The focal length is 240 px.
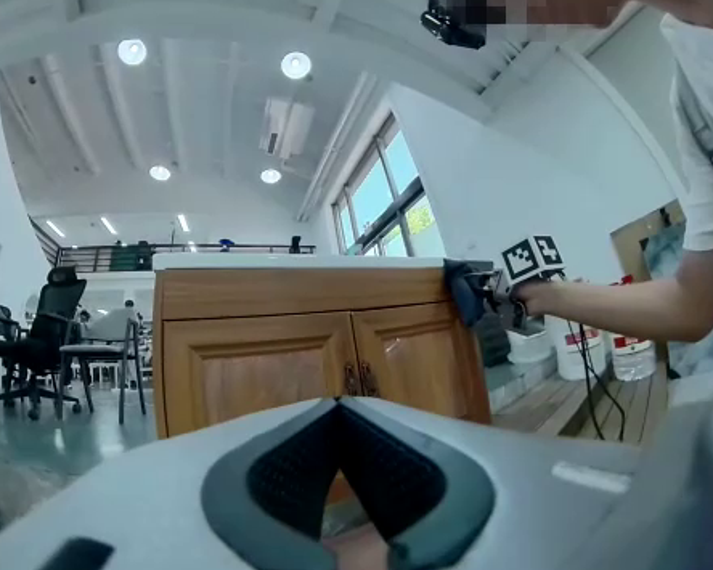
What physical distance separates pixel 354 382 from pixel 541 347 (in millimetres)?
1588

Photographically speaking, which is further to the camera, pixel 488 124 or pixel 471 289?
pixel 488 124

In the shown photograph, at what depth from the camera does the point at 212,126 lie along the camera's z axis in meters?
4.807

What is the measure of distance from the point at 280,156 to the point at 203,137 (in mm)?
2249

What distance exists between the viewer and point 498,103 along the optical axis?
6.863ft

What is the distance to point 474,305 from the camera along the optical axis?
456 mm

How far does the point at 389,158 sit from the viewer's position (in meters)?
4.577

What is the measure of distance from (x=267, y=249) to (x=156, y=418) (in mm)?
7064

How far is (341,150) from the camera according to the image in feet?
17.429

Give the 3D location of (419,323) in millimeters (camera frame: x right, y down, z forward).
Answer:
(118, 71, 444)

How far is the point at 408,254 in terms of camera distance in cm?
422.1

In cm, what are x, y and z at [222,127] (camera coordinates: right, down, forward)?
(-332.8, -404.7, 491.1)

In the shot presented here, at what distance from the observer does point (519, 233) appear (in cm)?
220.4

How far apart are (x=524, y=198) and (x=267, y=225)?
6.567 metres

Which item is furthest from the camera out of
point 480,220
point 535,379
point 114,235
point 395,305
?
point 114,235

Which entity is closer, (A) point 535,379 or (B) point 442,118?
(A) point 535,379

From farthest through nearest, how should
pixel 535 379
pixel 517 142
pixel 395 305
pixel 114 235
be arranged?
pixel 114 235, pixel 517 142, pixel 535 379, pixel 395 305

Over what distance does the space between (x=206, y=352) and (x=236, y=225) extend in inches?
286.83

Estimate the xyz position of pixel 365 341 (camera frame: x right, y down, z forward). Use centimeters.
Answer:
(1.5, 9.0, 38.4)

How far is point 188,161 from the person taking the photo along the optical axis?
5581 mm

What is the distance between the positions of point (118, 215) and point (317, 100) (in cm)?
644.8

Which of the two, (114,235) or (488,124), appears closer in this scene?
(488,124)

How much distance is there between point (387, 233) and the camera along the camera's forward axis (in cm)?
476.3
